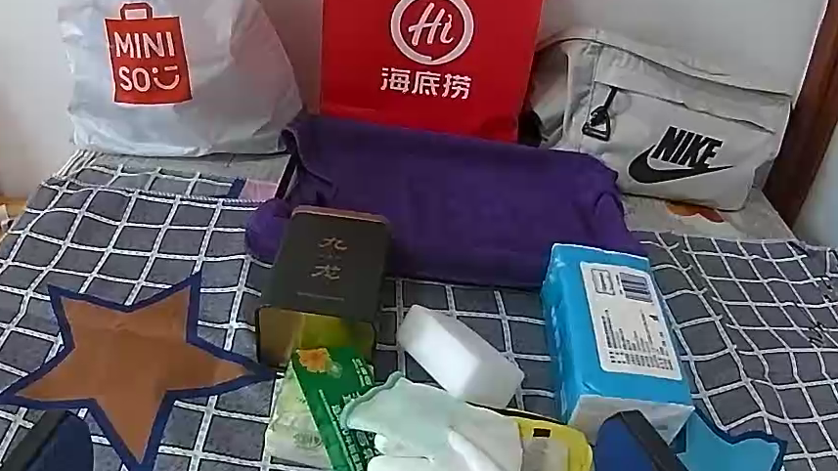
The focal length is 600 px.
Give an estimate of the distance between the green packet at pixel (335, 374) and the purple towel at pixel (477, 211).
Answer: 11.4 inches
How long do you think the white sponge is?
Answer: 3.6 inches
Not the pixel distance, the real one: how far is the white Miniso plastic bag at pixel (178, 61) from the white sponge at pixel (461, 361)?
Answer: 14.8 inches
